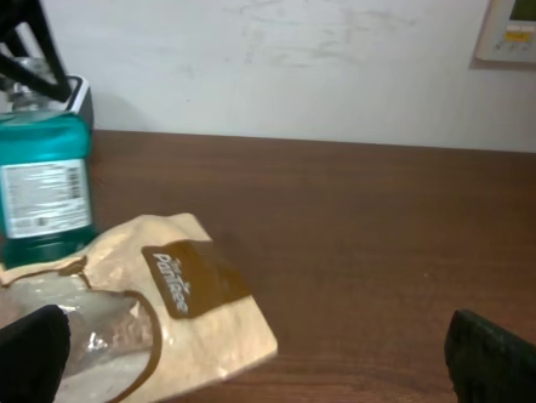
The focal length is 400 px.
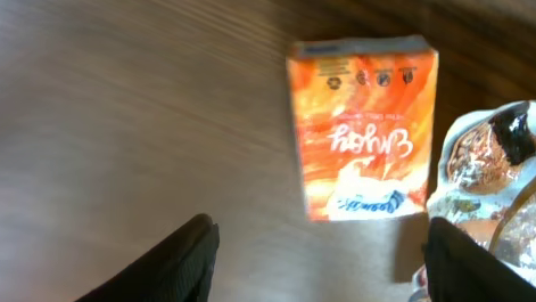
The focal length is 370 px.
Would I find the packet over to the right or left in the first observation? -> left
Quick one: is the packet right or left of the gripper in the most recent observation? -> right
